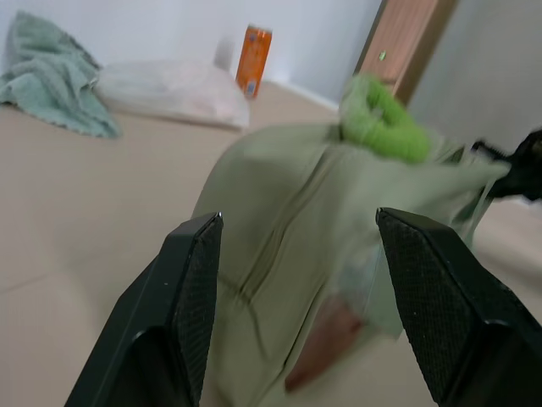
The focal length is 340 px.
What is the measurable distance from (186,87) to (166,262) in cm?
51.9

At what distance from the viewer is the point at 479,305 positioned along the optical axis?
5.9 centimetres

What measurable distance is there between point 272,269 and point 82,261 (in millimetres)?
175

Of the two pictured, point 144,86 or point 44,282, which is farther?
point 144,86

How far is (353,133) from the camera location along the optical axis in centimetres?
18.1

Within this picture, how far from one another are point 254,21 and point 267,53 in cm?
13.3

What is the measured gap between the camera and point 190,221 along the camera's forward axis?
9.2 cm

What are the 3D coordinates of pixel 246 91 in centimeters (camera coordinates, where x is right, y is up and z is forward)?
(-5.5, 24.6, 72.8)

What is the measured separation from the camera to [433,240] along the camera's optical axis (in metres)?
0.07

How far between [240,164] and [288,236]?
43 mm

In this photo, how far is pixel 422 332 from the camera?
0.07 metres

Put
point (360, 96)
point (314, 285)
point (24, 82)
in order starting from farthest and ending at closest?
point (24, 82), point (360, 96), point (314, 285)

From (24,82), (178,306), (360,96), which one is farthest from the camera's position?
(24,82)

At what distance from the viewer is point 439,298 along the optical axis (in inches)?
2.68

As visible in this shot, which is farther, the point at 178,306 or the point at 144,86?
the point at 144,86

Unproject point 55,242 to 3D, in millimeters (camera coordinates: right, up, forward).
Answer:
(-170, -31, 260)

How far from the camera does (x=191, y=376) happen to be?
67mm

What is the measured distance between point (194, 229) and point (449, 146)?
191 millimetres

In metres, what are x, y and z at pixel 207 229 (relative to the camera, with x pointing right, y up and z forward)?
(-0.016, -0.007, 0.086)

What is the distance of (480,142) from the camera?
0.35 meters

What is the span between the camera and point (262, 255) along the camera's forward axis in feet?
0.51

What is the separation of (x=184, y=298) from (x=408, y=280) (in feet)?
0.18

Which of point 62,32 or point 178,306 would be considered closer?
point 178,306
